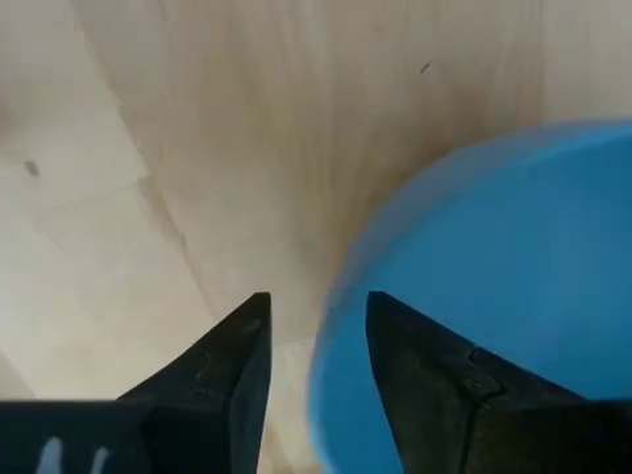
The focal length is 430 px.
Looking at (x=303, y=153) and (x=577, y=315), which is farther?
(x=577, y=315)

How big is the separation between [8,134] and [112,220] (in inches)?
1.64

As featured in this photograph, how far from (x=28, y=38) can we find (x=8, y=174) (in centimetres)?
4.5

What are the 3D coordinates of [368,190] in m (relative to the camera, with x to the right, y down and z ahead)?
(0.019, -0.017, 0.160)

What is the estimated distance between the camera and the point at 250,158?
0.148 metres

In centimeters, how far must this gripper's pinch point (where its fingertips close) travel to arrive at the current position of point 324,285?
6.6

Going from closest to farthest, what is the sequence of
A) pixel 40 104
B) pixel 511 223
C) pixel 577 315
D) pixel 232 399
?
1. pixel 232 399
2. pixel 40 104
3. pixel 511 223
4. pixel 577 315

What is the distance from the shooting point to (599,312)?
0.171 metres

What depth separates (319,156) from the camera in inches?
5.96

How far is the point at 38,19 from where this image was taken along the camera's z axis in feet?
0.390

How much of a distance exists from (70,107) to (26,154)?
2.3 cm

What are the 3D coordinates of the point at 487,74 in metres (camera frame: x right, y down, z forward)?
(0.058, -0.055, 0.149)

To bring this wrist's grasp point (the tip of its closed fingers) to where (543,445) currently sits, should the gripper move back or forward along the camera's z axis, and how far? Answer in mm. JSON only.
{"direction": "back", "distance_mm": 62}

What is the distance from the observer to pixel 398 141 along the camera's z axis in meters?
0.154

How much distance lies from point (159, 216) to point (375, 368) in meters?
0.094

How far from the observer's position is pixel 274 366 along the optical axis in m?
0.190

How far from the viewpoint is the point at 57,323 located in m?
0.163

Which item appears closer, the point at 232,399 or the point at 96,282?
the point at 232,399

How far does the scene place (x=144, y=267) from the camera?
15.9cm

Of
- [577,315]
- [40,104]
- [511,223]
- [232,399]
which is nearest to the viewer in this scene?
[232,399]

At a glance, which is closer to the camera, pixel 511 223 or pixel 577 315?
pixel 511 223

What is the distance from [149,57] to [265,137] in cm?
4.4

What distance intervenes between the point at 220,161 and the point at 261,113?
2.1cm

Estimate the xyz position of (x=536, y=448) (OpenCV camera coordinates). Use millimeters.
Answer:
(24, 23, 48)

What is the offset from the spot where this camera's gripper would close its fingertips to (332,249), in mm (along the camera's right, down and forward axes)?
(3, -15, 59)

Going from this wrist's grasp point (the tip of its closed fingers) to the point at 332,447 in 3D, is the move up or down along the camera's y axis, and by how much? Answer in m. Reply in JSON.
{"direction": "down", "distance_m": 0.037}

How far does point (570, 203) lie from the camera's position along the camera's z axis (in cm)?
14.8
